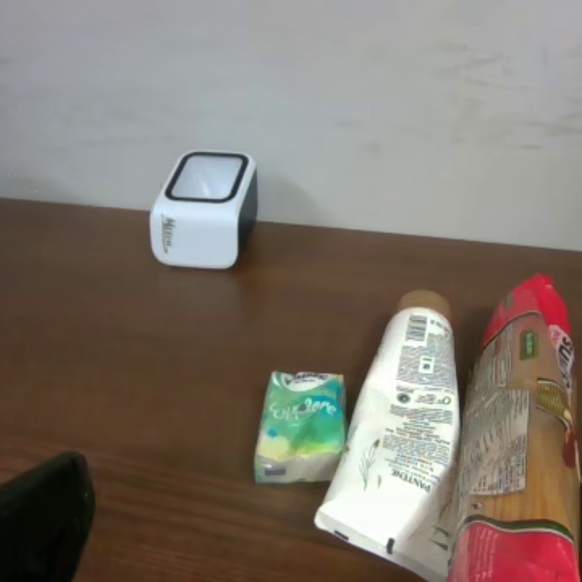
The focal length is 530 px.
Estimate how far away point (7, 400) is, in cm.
36.0
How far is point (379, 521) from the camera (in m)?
0.249
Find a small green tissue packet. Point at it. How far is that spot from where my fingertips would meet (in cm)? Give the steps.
Where the fingertips would meet: pixel (345, 481), depth ~ 9.5 cm
Small green tissue packet: pixel (303, 435), depth ~ 29.8 cm
Ahead = object depth - fingertip depth = 29.8 - 9.5 = 20.3 cm
Right of the fingertips ~ -2.4 cm
Down from the fingertips ~ 4.8 cm
Straight-line distance = sqrt(ahead**2 + right**2 + down**2) = sqrt(20.3**2 + (-2.4)**2 + 4.8**2) = 21.0 cm
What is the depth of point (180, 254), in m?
0.534
